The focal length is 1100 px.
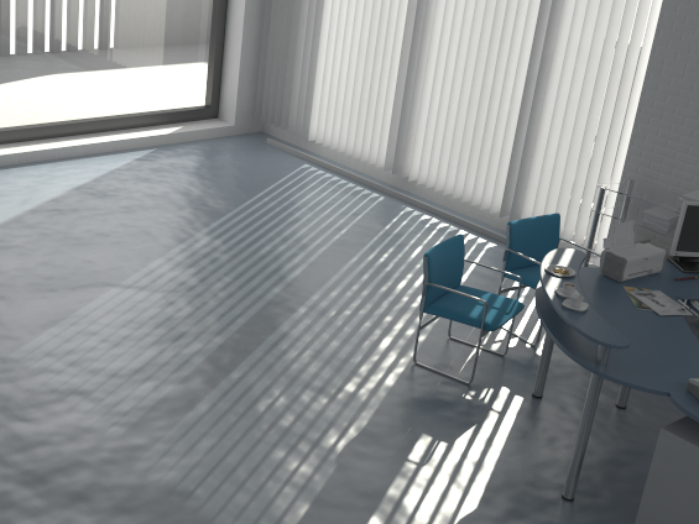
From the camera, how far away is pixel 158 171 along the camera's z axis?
9579 millimetres

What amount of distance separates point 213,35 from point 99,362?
17.4ft

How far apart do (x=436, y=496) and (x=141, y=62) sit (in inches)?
243

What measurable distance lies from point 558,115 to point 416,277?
172 centimetres

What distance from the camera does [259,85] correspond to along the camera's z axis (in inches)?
427

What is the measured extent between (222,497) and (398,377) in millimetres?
1701

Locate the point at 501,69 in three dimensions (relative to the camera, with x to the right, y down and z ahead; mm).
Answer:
(1193, -1518, 8830)

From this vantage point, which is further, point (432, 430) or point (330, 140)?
point (330, 140)

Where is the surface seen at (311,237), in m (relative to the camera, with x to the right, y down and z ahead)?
(-0.30, -0.19, 8.51)

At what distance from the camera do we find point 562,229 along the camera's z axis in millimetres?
8756

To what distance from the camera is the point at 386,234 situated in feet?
28.8

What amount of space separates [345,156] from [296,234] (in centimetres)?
203

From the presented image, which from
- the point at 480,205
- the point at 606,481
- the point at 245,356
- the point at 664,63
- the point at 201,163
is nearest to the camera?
the point at 606,481

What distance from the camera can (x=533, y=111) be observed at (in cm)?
863

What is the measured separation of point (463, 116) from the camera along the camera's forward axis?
9.19m

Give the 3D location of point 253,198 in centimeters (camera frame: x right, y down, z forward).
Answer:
(-81, -54, 921)

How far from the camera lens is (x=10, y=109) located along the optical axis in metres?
9.43

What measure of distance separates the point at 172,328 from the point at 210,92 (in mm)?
4654

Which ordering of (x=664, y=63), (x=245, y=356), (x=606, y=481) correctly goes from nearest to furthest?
(x=606, y=481) → (x=245, y=356) → (x=664, y=63)

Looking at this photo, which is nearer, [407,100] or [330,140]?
[407,100]

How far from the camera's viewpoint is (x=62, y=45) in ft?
31.4

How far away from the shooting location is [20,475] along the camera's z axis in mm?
5069
